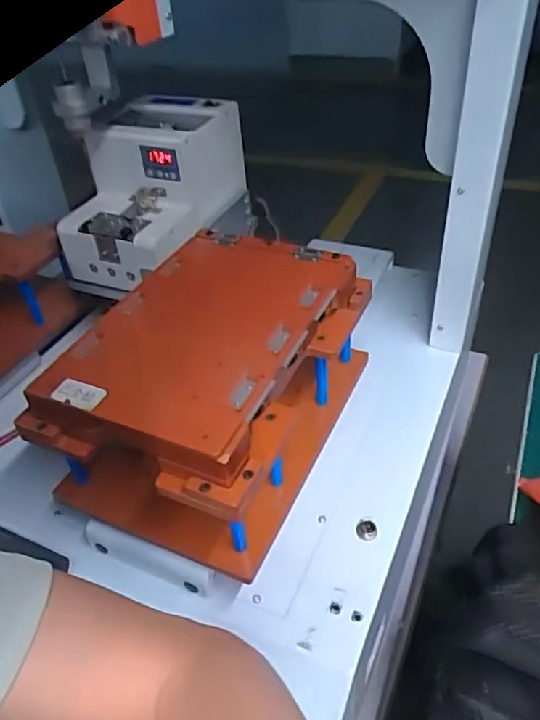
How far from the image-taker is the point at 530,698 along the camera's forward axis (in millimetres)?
360

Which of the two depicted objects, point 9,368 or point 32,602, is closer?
point 32,602

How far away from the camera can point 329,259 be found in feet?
1.613

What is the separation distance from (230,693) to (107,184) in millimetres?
532

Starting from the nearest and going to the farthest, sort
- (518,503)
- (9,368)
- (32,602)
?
(32,602) < (518,503) < (9,368)

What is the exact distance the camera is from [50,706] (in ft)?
0.886

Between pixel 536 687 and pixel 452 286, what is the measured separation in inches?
15.34

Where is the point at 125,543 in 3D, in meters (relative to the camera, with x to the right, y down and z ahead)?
(-0.119, 0.152, 0.473)

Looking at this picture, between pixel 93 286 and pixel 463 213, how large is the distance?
15.79 inches

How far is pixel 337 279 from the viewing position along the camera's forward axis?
18.96 inches

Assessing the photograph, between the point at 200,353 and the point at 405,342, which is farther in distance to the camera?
the point at 405,342

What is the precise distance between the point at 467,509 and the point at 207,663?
84.0 centimetres

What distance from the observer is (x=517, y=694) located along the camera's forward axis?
36.4cm

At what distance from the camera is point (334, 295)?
47.8 centimetres

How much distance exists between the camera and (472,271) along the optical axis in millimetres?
615

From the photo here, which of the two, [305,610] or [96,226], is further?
[96,226]

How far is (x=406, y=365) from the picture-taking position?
0.653 meters

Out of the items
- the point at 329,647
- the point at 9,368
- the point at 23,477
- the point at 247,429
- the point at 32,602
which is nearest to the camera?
the point at 32,602

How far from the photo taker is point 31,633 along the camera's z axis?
27.0cm

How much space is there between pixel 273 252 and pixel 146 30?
0.224 m

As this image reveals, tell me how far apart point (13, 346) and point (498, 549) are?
21.09 inches

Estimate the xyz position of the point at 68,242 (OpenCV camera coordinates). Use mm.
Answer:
(-217, -127, 617)

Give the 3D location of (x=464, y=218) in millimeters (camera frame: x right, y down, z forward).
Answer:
(193, -141, 569)
